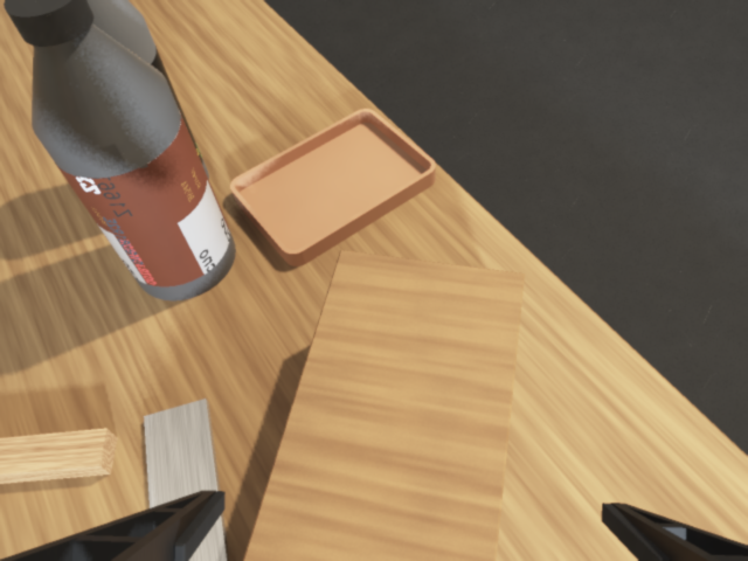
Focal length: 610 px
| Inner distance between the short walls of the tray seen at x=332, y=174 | 4.4 inches |
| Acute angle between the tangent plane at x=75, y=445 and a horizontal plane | 0 degrees |
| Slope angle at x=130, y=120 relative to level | 61 degrees |
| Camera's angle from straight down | 35 degrees |
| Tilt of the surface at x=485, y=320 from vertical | 90 degrees |
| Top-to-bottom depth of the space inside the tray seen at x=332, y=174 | 0.4 inches |
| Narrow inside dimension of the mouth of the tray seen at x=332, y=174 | 3.0 inches |
